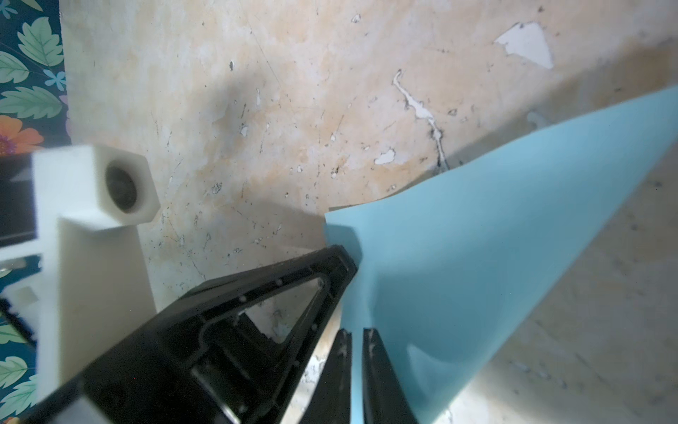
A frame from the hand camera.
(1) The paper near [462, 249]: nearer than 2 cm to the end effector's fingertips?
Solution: No
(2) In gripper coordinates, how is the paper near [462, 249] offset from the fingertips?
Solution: 4.5 cm to the right, 3.1 cm up, 1.6 cm forward
